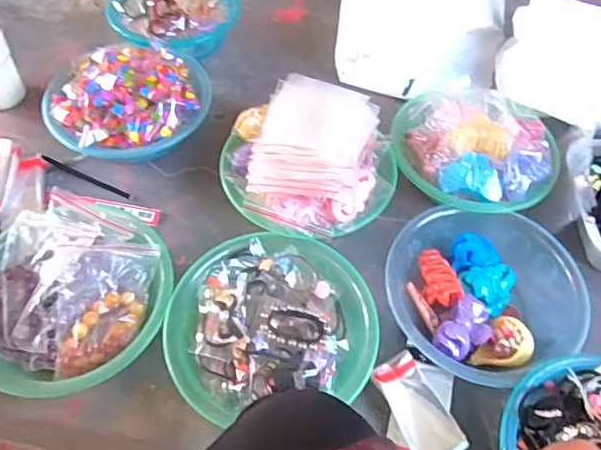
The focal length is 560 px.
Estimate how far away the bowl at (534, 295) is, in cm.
70.4
